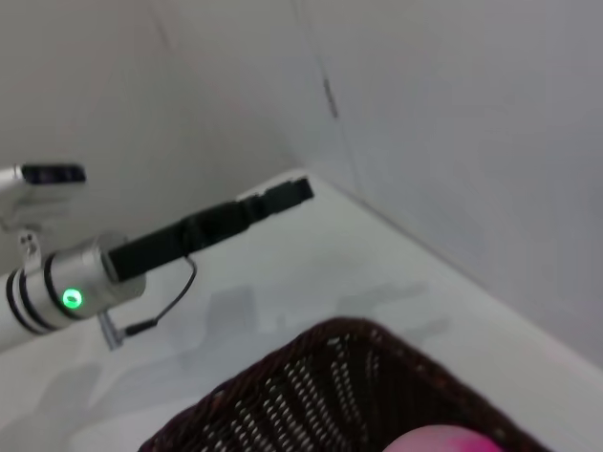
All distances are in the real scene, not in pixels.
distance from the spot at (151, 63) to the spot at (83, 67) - 11.1 cm
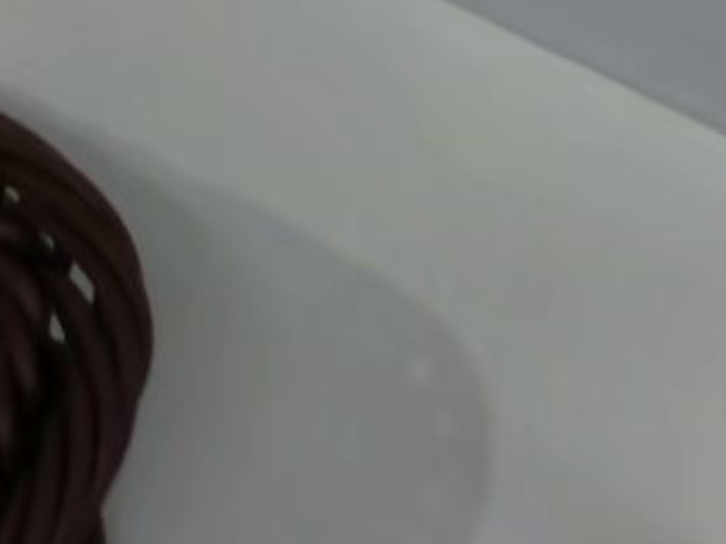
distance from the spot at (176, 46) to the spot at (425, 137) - 6.4 cm
